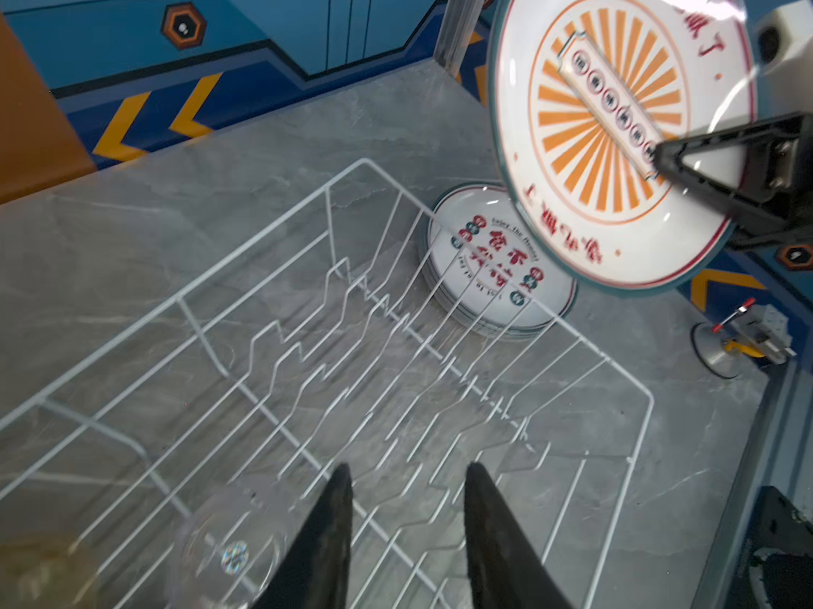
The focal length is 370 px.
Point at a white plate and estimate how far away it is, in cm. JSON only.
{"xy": [472, 209], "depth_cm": 47.8}
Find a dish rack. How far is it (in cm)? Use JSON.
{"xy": [312, 358], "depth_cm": 36.8}
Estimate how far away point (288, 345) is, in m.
0.37
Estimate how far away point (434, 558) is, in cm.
31.7
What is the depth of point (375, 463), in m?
0.34
